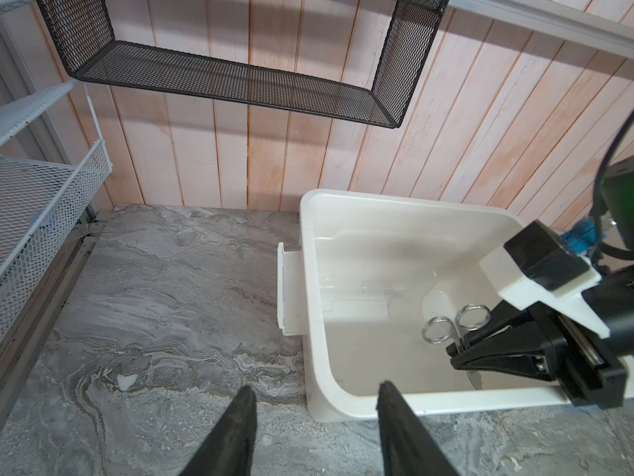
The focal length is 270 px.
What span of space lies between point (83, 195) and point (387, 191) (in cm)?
50.3

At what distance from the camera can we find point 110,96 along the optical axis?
0.384 metres

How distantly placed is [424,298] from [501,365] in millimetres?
235

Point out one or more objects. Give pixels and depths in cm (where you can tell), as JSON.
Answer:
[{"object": "black mesh basket", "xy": [231, 78]}, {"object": "white bin", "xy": [308, 255], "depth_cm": 27.7}]

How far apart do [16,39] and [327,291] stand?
504 millimetres

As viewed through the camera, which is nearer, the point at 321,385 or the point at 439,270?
the point at 321,385

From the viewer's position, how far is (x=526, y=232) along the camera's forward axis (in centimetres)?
17.6

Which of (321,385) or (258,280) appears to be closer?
(321,385)

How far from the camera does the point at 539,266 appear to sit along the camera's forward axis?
0.161m

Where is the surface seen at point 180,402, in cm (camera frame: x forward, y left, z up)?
(31.0, 16.2, -18.2)

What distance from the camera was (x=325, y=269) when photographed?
1.373 feet

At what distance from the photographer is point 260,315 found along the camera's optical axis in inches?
15.77

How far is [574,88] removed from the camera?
1.612 feet

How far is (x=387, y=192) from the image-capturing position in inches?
22.86

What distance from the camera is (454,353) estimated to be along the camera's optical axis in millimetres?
252

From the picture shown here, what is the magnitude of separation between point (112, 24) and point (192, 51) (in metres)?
0.090

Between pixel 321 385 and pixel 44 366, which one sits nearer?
pixel 321 385

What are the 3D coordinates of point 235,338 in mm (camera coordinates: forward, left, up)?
(371, 115, -133)
